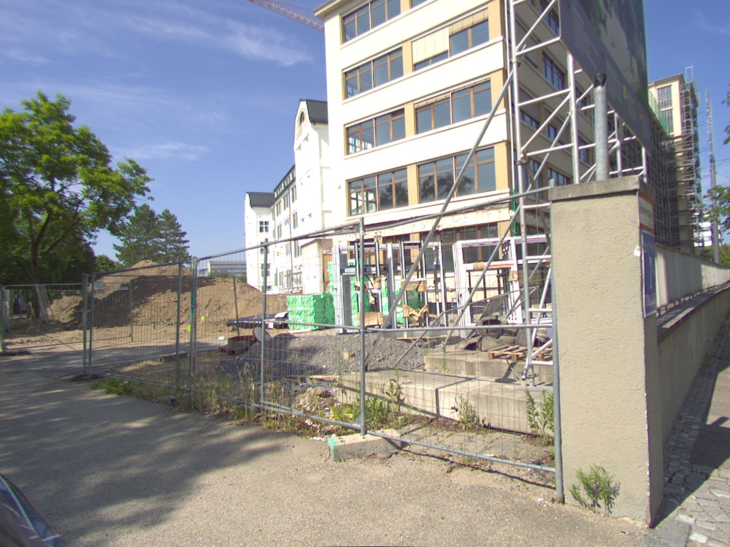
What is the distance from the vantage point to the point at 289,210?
230 ft

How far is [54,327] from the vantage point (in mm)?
22226

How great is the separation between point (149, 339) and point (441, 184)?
23.4 m

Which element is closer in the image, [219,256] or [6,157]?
[219,256]

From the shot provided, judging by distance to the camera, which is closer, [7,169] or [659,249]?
[659,249]

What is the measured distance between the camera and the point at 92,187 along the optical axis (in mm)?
22068

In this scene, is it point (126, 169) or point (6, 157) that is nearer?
point (6, 157)

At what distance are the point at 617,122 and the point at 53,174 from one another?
84.1ft

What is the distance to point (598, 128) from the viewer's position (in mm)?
2794

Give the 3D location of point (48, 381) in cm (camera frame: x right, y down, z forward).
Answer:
(-615, 206, 902)

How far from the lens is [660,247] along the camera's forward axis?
2.46 metres

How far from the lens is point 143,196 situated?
2531 centimetres

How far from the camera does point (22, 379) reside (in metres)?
9.32

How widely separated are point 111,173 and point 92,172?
2.62m

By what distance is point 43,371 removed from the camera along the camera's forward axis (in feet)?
34.5

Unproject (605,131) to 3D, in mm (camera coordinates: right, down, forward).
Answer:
(1524, -873, 2844)

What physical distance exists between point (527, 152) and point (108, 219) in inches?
1009

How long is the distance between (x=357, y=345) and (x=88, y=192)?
19.2 m

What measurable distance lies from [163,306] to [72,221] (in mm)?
6358

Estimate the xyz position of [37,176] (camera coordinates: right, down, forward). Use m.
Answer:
(-15.83, -4.59, 22.42)

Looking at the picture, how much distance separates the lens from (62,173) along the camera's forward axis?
73.6 feet

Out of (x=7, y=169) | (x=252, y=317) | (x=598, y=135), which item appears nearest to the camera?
(x=598, y=135)

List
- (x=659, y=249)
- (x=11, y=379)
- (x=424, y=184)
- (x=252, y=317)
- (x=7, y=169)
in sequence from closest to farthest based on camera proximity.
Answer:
(x=659, y=249)
(x=11, y=379)
(x=252, y=317)
(x=7, y=169)
(x=424, y=184)
